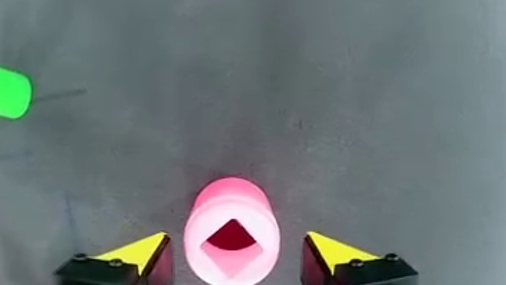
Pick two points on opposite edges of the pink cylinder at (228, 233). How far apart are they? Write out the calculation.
Actual size ≈ 3.4 cm
Edges: (184, 233), (279, 233)
Apparent size = 279 - 184 = 95 px
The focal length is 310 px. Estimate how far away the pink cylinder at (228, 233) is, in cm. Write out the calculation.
Depth = focal length · actual size / apparent size = 310 · 3.4 / 95 = 11.1 cm
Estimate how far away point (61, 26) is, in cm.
15.8
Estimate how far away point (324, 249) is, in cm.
9.6
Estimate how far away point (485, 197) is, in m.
0.163
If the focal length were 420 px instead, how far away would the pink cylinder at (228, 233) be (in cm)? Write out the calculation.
Depth = focal length · actual size / apparent size = 420 · 3.4 / 95 = 15.0 cm
